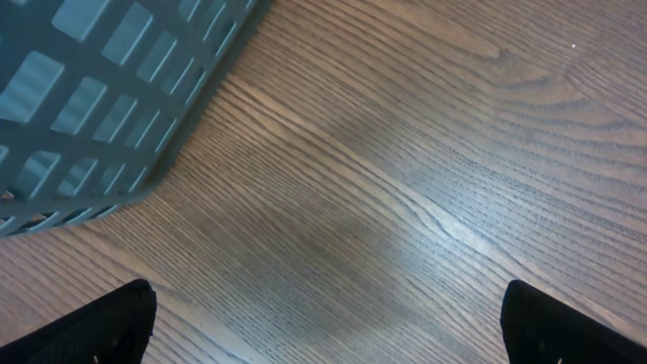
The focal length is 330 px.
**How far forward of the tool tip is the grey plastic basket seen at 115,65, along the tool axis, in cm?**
Depth-wise, along the approach, the grey plastic basket seen at 115,65 lies in front of the fingers by 7.7 cm.

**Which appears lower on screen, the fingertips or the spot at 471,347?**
The spot at 471,347 is lower in the photo.

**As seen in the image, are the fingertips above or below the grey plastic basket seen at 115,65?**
In the image, the fingertips are below the grey plastic basket seen at 115,65.

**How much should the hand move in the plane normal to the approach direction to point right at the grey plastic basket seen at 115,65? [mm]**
In the gripper frame, pointing the fingers straight at the grey plastic basket seen at 115,65 calls for a shift of 89 mm left and 56 mm up.

